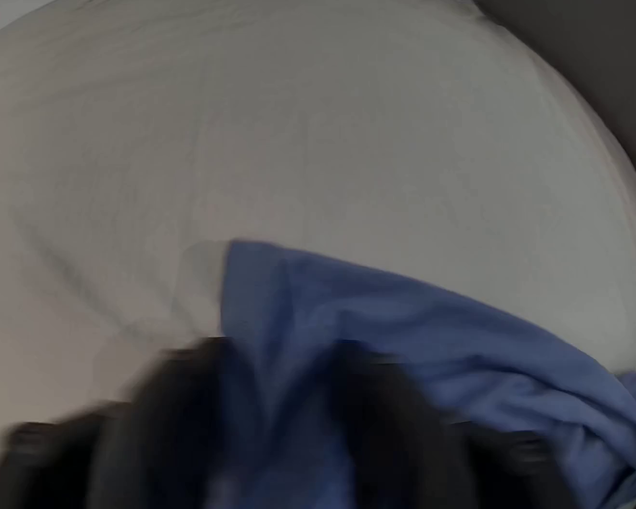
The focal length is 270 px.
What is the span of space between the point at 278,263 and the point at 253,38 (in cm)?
27.1

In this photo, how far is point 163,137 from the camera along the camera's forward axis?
0.16 m

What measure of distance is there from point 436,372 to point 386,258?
0.246 ft

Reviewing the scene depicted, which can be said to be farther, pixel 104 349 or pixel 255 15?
pixel 255 15

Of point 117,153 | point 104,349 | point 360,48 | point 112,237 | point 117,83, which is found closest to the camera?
point 104,349

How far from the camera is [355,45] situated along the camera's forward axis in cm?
26.6

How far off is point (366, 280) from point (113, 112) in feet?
0.77

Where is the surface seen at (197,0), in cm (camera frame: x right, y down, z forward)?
(-19.2, -42.6, 29.4)

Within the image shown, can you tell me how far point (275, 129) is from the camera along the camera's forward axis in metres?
0.18

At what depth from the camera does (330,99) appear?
0.671ft

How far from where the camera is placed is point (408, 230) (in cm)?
16.3

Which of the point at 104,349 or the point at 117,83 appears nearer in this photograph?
the point at 104,349

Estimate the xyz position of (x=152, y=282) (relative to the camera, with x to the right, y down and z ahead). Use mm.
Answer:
(-82, 16, 121)

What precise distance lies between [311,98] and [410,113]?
0.296 ft

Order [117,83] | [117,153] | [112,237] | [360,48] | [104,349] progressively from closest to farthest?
[104,349] → [112,237] → [117,153] → [117,83] → [360,48]

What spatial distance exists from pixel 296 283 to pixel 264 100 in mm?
147

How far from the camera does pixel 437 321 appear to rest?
0.513ft

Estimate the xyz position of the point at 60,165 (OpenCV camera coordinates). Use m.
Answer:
(-0.188, -0.060, 0.133)

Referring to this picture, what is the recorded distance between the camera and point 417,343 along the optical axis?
0.488 feet

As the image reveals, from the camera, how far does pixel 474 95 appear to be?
269 millimetres

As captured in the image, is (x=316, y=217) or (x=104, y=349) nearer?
(x=104, y=349)

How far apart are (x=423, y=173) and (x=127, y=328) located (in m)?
0.21

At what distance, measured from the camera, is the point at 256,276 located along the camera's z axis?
0.14 m
